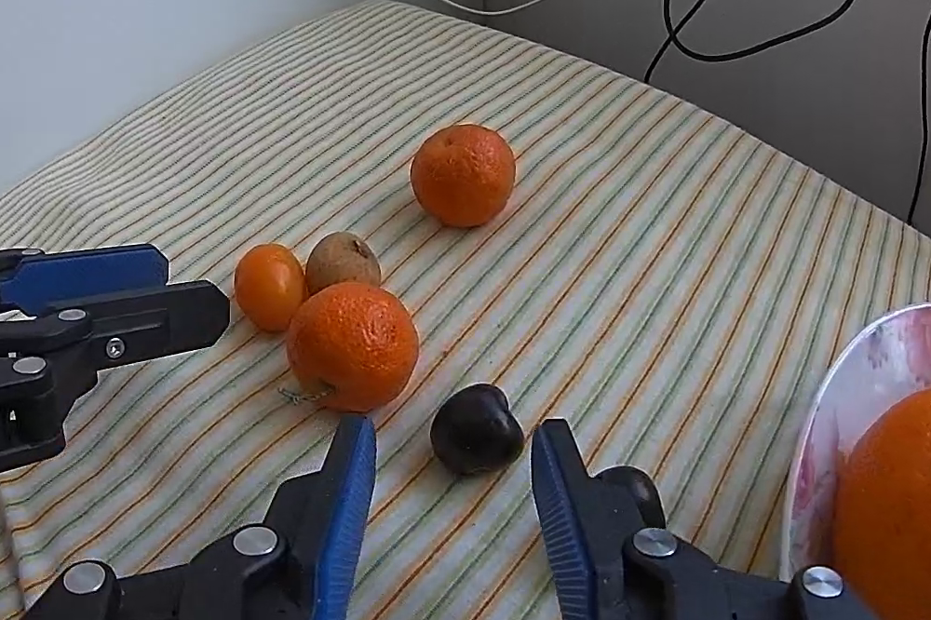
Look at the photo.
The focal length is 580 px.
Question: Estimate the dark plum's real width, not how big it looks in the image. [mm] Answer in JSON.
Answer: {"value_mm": 23}

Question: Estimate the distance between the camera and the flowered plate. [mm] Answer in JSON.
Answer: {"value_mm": 135}

